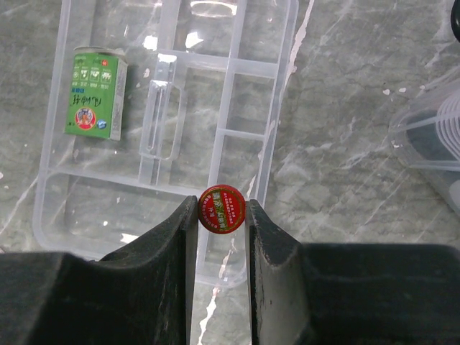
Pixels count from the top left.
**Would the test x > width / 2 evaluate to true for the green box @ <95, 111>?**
no

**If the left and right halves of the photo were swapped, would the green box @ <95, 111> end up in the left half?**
no

